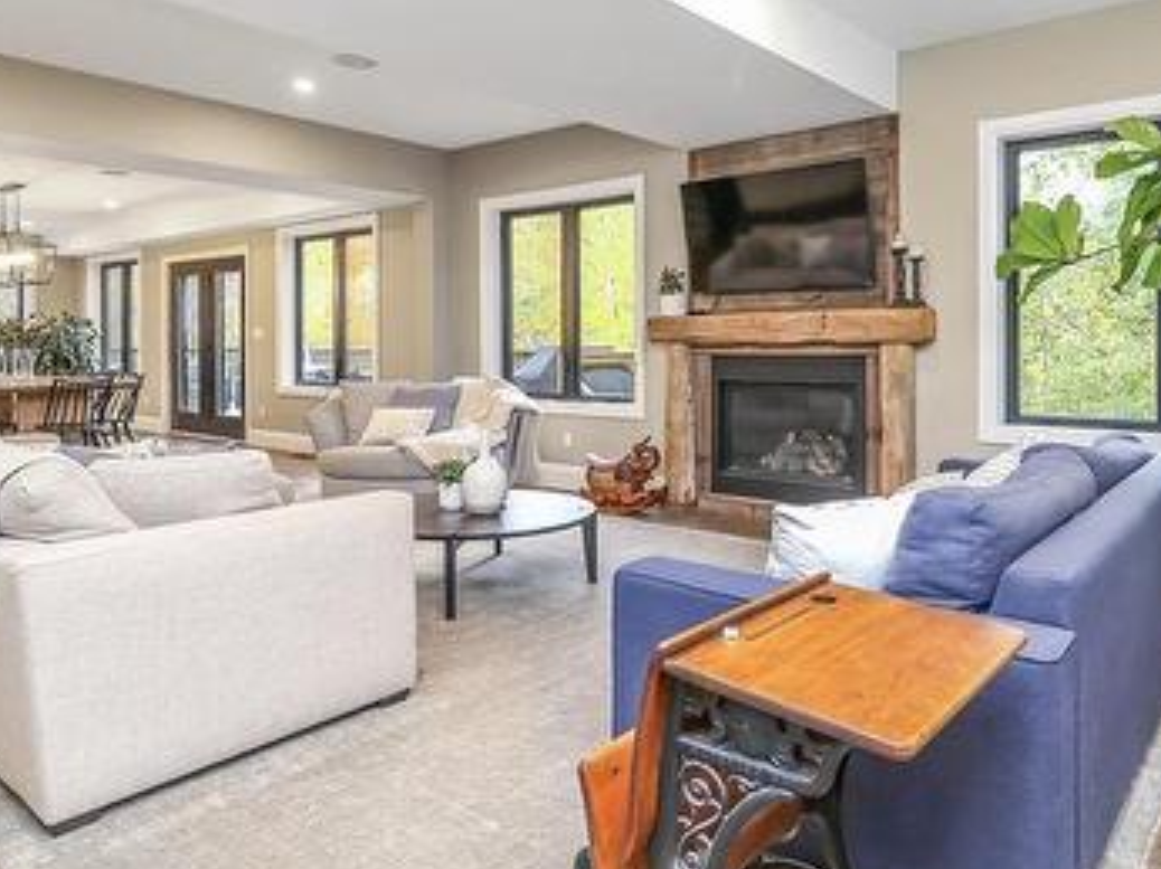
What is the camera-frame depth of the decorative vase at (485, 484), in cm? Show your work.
Edges: (485, 443), (485, 516)
True span parallel to the image plane ≈ 31.9 cm
Apparent span = 516 - 443 = 73 px
Focal length ≈ 900 px
Depth = focal length * true span / apparent span = 900 * 31.9 / 73 = 393.3 cm
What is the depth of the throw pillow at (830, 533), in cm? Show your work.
Edges: (768, 541), (897, 541)
True span parallel to the image plane ≈ 27.0 cm
Apparent span = 897 - 768 = 129 px
Depth = focal length * true span / apparent span = 900 * 27.0 / 129 = 188.4 cm
